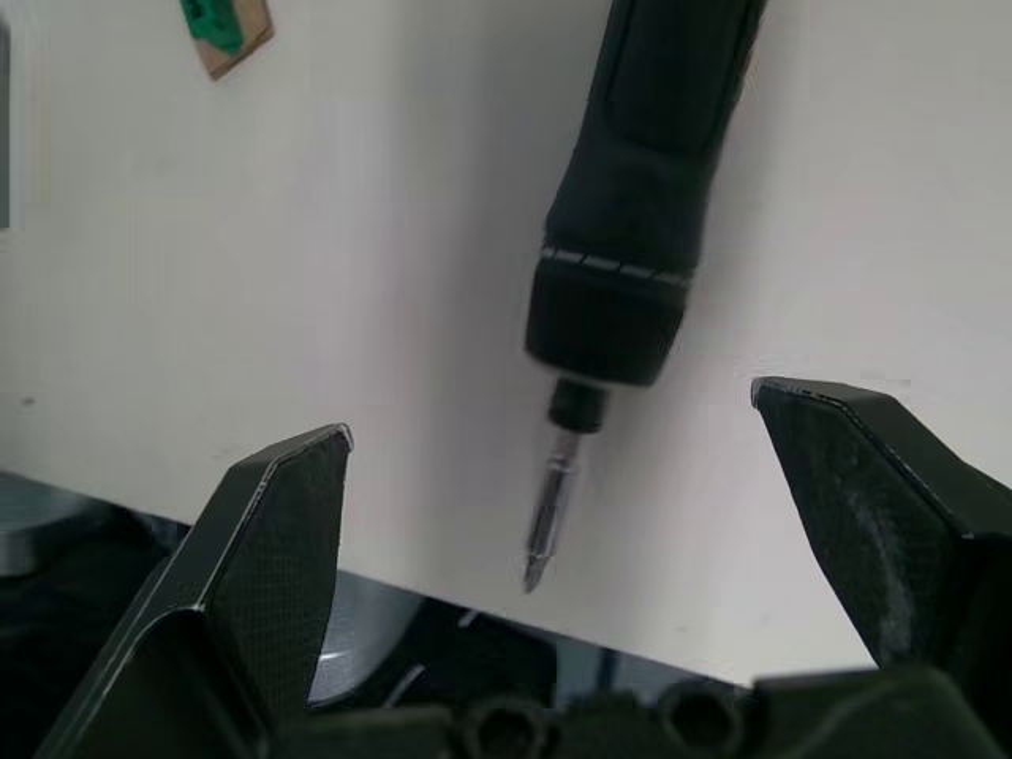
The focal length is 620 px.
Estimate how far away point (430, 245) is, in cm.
19.5
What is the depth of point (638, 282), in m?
0.146
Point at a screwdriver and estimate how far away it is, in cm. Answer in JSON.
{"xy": [623, 228], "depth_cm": 14.5}
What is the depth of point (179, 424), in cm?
22.9
